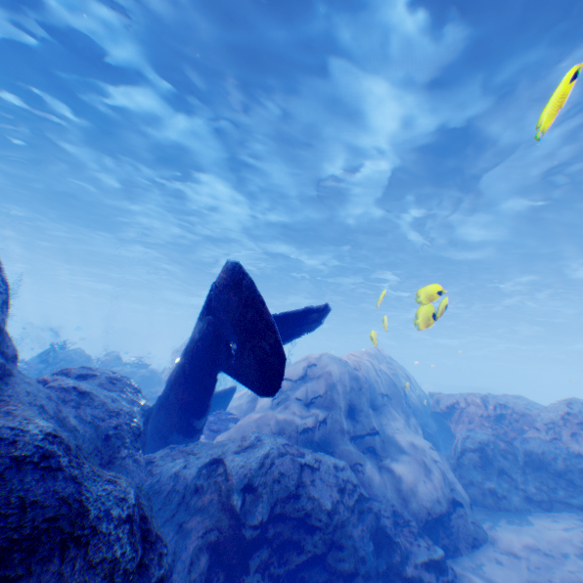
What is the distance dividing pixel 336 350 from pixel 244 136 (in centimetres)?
6490

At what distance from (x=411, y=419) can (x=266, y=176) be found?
41.2 ft

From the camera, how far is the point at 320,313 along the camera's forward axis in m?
6.47

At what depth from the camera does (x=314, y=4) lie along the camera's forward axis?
844 cm

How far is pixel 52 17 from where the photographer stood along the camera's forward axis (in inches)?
381

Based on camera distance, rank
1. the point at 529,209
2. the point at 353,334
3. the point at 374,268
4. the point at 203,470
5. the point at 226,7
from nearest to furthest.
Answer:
the point at 203,470
the point at 226,7
the point at 529,209
the point at 374,268
the point at 353,334

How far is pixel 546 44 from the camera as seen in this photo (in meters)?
8.63

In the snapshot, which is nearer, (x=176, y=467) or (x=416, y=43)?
(x=176, y=467)

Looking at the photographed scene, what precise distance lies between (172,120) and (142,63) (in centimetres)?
244

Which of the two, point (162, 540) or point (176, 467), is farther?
point (176, 467)

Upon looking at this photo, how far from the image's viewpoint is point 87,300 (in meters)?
55.2

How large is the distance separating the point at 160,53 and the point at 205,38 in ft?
5.90

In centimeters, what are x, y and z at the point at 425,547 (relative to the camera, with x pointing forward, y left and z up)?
(636, -268, -513)

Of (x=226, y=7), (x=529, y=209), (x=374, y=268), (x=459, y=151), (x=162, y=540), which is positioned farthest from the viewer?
(x=374, y=268)

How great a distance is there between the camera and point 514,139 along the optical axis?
11.7 m

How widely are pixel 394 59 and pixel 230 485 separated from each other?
1199cm

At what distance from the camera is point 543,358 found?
1976 inches

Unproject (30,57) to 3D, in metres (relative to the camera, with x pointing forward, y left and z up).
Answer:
(11.11, 9.34, 8.40)

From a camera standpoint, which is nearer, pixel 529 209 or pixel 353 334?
pixel 529 209

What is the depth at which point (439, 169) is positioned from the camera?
13725mm

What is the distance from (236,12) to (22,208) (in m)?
23.3

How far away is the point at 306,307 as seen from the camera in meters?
6.00

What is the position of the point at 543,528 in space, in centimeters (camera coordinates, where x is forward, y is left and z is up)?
(738, -588, -553)
